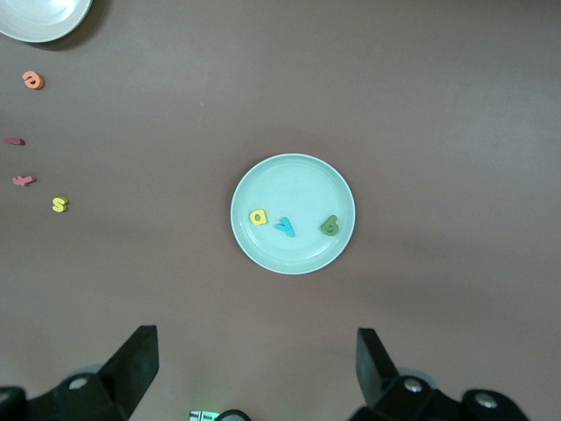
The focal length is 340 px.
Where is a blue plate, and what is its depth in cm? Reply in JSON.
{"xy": [302, 195], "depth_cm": 55.2}
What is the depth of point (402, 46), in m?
0.501
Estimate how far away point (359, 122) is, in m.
0.528
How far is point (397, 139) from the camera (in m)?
0.532
